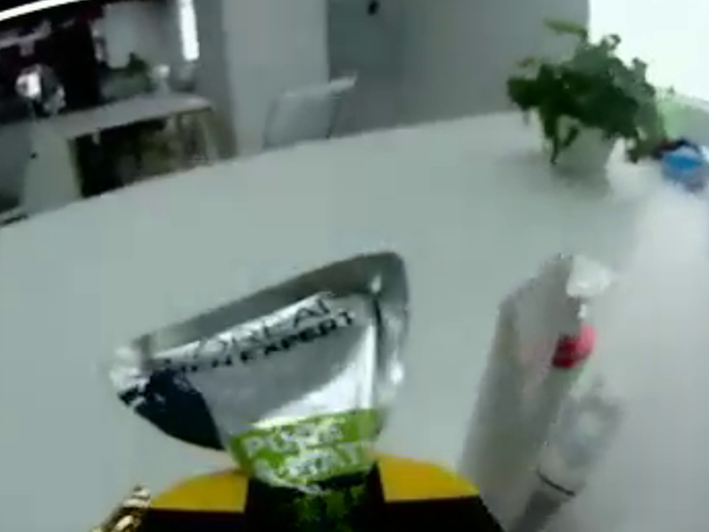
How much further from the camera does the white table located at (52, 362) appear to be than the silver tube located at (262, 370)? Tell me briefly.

28.5 cm.

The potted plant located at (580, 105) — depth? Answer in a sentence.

It's about 75.5 cm away.

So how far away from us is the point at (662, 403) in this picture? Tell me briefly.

About 32.3 cm from the camera.

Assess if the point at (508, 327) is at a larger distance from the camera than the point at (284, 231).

No.

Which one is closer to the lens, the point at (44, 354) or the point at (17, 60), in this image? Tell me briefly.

Closer: the point at (44, 354)

